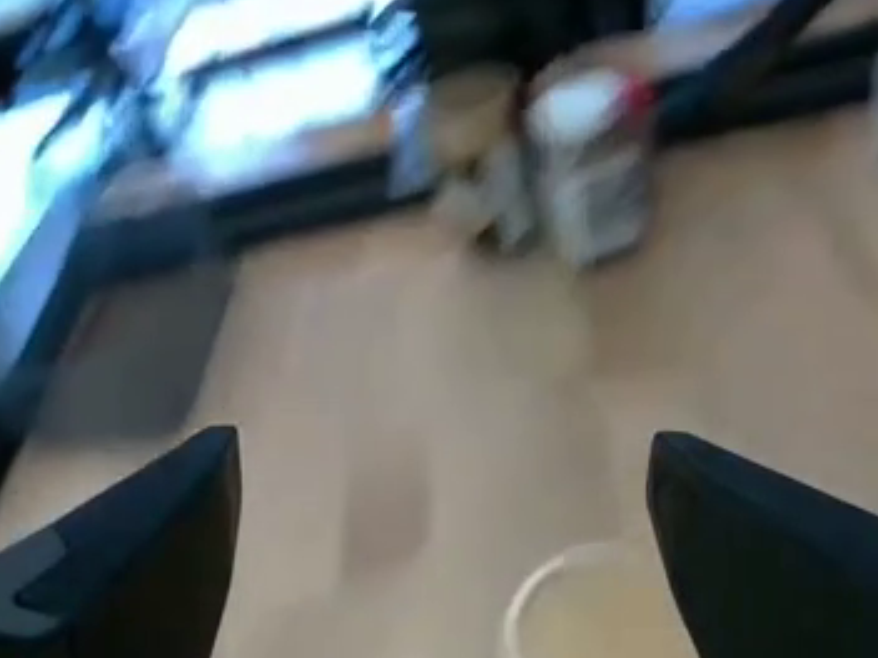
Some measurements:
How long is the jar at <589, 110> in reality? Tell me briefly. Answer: Tip to tip, the jar at <589, 110> measures about 11.3 cm.
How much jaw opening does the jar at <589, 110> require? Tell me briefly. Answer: Side to side, the width of the jar at <589, 110> is about 6.4 cm.
